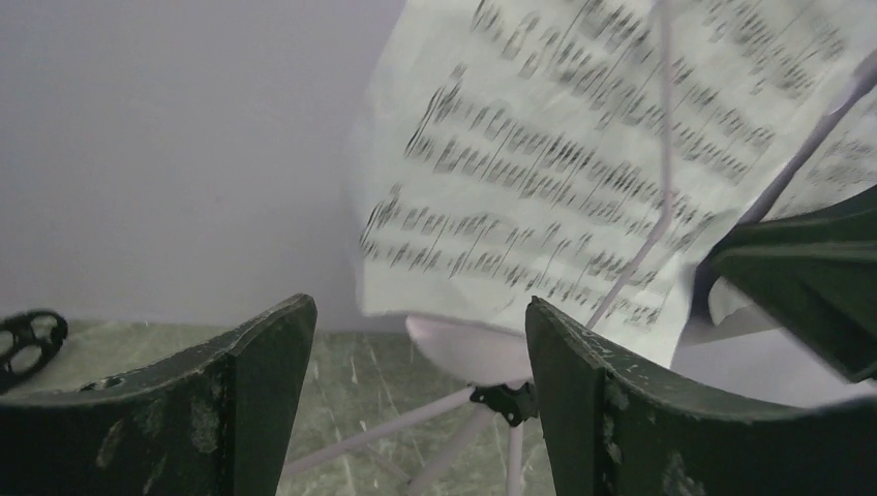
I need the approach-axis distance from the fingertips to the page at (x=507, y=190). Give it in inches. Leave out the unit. 1.8
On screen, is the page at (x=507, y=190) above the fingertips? yes
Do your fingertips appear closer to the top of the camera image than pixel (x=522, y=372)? yes
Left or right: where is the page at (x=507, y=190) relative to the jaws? right
